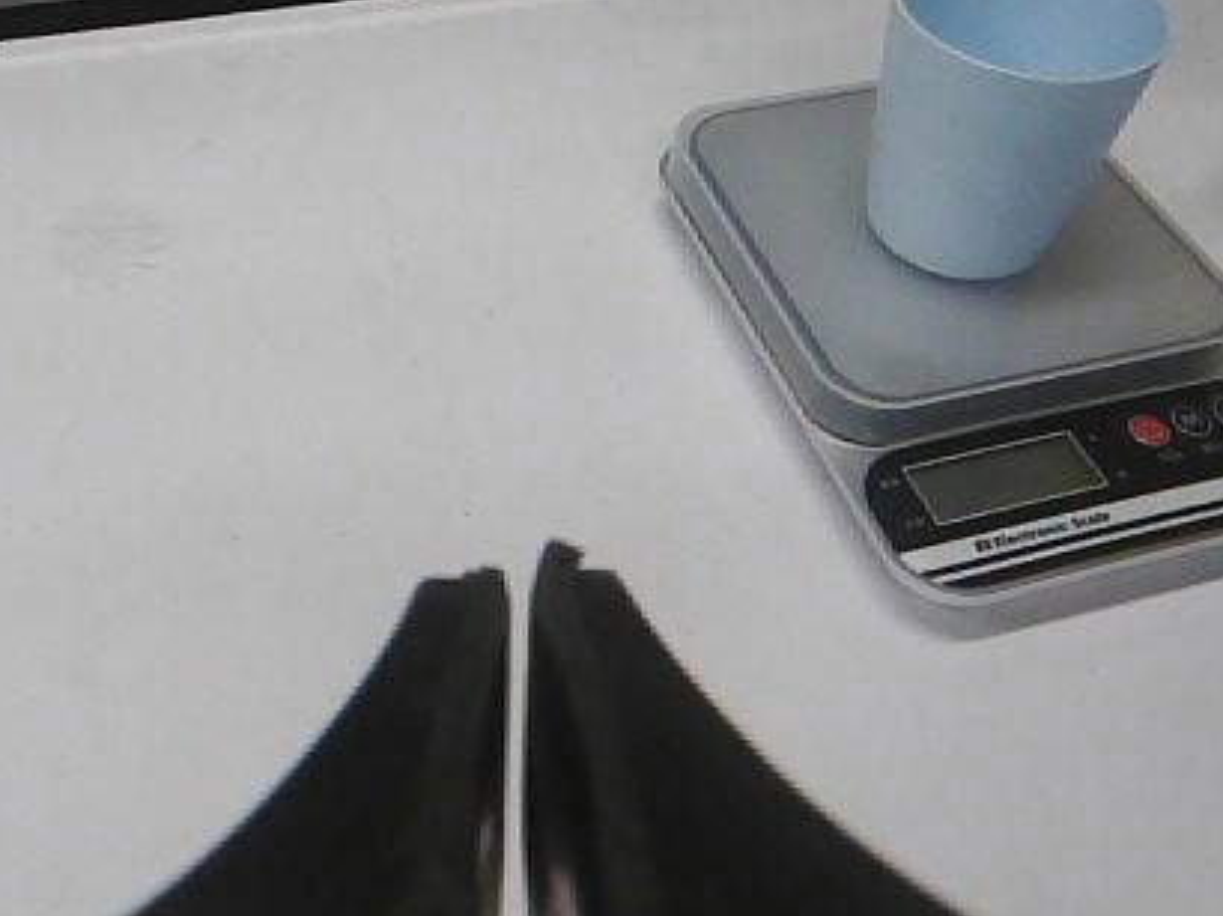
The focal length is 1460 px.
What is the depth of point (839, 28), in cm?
61.5
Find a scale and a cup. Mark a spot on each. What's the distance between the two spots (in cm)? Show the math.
Scale: at (1072, 419), depth ≈ 42.9 cm
Cup: at (1027, 40), depth ≈ 44.0 cm
Gap in the image plane ≈ 11.3 cm
Depth gap = 44.0 - 42.9 = 1.1 cm
Straight-line distance = √(gap in the image plane² + depth gap²) = √(11.3² + 1.1²) = 11.4 cm
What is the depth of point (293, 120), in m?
0.55
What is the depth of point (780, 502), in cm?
43.0
